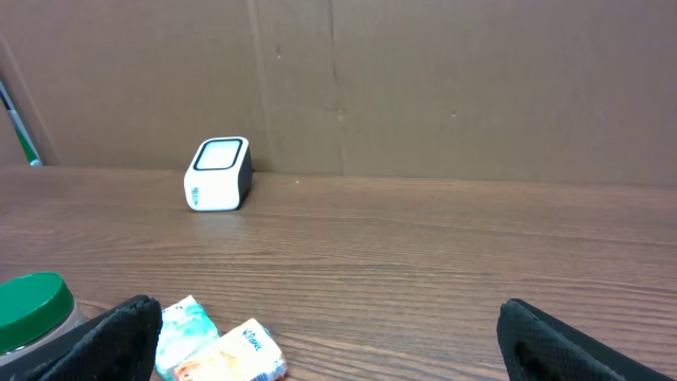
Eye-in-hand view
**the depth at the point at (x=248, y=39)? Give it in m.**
Depth: 0.598 m.

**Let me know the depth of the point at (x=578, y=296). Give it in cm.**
Close to 33.7 cm.

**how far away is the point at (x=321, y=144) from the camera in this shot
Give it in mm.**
Close to 649 mm.

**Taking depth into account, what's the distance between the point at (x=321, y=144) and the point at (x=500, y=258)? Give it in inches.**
My estimate is 14.6 in.

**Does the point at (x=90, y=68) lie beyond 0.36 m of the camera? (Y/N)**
Y.

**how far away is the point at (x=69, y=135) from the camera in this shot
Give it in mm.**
Depth: 845 mm.

